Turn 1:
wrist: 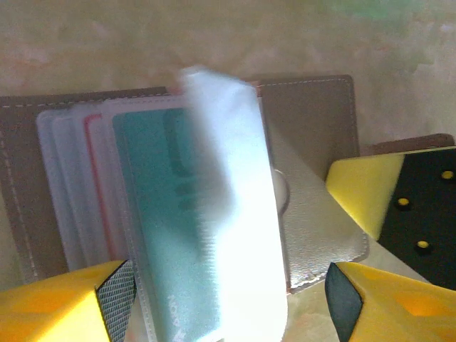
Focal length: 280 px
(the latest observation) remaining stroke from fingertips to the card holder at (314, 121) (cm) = 7.4
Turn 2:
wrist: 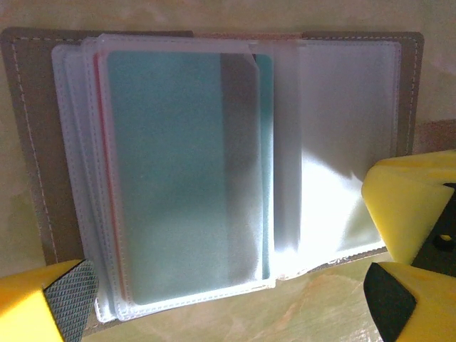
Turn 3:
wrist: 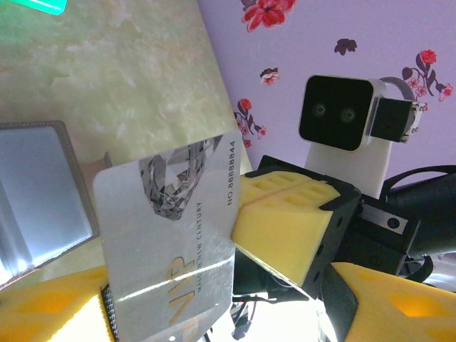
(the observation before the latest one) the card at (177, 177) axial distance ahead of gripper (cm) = 1.4
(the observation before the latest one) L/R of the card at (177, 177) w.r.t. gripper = left
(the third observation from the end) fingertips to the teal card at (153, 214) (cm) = 3.0
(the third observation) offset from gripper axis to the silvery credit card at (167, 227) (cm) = left: 1.8, then up: 2.0
